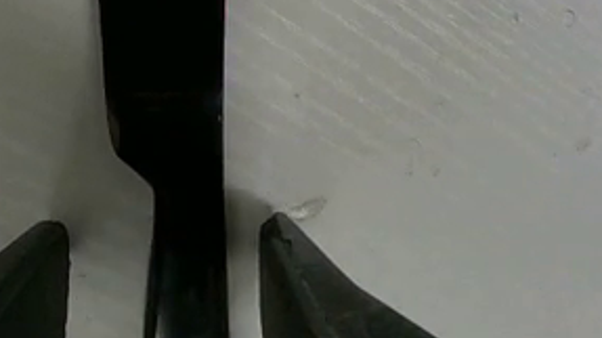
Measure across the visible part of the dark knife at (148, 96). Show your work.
True size ≈ 2.0 cm
Edges: (106, 97), (223, 95)
Size in the image = sqrt((223 - 106)^2 + (97 - 95)^2) = 117 px
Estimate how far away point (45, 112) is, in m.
0.141
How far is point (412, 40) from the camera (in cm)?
13.6
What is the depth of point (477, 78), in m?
0.139
